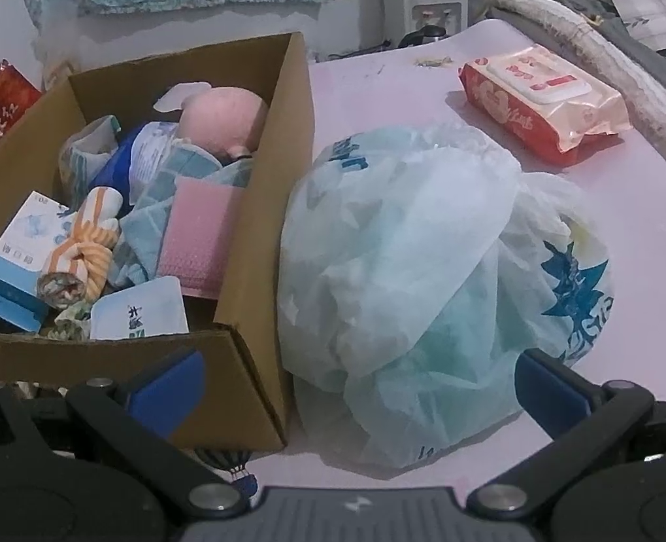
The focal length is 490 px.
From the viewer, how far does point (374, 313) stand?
0.218 meters

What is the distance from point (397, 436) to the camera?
0.230 m

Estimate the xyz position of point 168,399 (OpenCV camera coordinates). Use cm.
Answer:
(-4.0, 3.1, 11.0)

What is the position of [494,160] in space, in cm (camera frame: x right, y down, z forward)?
(9.7, -6.7, 27.7)

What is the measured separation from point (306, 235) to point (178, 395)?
0.148 metres

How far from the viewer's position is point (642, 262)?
336 millimetres

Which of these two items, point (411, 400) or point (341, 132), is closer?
point (411, 400)

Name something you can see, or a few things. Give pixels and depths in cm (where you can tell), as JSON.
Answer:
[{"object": "crumpled pale blue plastic bag", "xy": [417, 259], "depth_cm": 23.1}, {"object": "cardboard box", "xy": [253, 246]}]

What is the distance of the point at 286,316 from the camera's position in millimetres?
241

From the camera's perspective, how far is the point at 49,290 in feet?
1.109

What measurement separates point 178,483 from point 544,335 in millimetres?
222

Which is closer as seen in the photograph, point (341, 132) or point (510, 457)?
point (510, 457)

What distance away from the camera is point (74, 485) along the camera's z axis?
0.057 metres

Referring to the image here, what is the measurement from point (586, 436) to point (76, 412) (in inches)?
3.63

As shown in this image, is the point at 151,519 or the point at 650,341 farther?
the point at 650,341

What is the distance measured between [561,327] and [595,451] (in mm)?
194

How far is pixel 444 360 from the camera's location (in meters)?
0.230

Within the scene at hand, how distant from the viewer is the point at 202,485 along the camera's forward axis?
6.3cm
